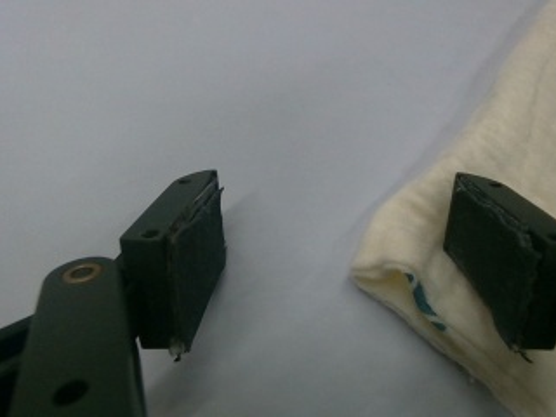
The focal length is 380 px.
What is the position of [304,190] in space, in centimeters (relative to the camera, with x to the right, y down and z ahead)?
(0.8, -0.6, 11.5)

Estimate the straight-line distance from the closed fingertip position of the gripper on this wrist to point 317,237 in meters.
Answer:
0.011

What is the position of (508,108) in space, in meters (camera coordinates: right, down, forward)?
(0.080, -0.035, 0.123)

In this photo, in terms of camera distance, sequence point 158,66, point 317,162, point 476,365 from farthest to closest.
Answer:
1. point 158,66
2. point 317,162
3. point 476,365

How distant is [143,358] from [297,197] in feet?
0.195

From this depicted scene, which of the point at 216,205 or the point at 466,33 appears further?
the point at 466,33

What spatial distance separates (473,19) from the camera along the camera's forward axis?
0.149m

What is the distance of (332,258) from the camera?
105mm

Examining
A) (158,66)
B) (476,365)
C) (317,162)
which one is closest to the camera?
(476,365)

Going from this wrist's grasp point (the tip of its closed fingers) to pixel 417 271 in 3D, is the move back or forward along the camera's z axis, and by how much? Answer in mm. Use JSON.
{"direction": "back", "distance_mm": 22}

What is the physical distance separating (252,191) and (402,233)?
0.153ft

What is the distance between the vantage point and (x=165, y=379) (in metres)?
0.093

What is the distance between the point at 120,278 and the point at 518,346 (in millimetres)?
76

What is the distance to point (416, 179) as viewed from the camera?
109mm

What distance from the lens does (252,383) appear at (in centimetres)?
9.1

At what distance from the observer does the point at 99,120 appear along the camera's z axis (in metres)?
0.130

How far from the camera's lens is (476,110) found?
127mm

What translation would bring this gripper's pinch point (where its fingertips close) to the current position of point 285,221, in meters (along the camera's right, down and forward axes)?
(-0.017, 0.002, 0.001)

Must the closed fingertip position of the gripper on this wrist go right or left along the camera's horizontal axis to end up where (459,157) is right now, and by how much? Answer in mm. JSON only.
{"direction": "right", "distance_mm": 33}

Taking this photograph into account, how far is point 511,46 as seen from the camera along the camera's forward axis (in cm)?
14.2

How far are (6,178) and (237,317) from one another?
83 mm

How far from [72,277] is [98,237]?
4.4 centimetres

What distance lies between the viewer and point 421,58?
140 millimetres

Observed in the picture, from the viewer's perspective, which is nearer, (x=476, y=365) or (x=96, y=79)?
(x=476, y=365)

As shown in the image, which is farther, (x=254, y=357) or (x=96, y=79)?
(x=96, y=79)

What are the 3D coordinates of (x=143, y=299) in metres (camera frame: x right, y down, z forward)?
(-0.024, 0.016, 0.070)
